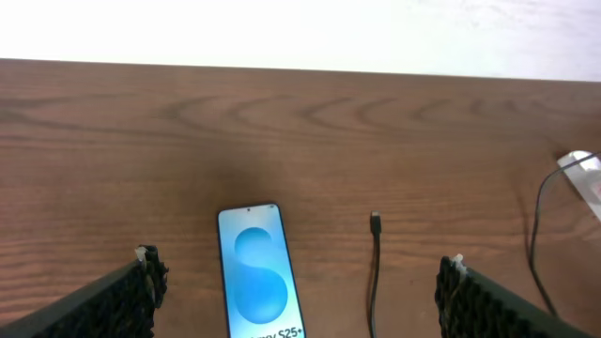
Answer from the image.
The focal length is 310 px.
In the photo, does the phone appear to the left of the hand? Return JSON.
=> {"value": true}
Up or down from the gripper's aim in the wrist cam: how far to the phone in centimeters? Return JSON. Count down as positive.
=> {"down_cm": 18.0}
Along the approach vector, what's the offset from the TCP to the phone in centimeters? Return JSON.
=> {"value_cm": 16.3}
